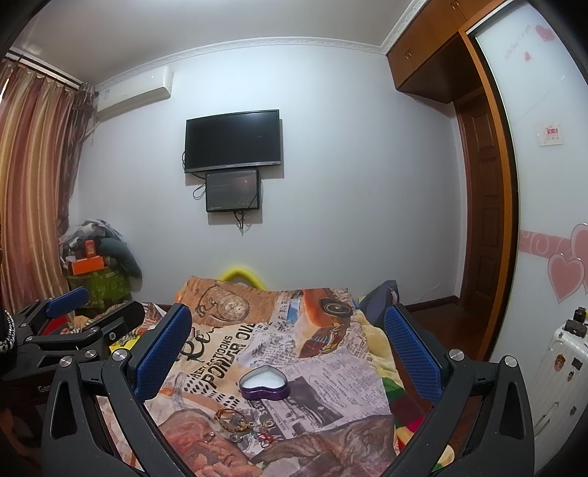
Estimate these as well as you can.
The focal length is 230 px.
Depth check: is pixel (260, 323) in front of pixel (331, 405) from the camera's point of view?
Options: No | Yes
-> No
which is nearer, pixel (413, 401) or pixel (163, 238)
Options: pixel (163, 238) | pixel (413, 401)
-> pixel (413, 401)
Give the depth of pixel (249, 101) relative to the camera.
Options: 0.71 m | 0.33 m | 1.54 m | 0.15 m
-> 1.54 m
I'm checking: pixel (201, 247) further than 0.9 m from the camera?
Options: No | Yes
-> Yes
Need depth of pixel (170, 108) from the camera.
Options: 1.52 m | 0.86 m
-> 1.52 m
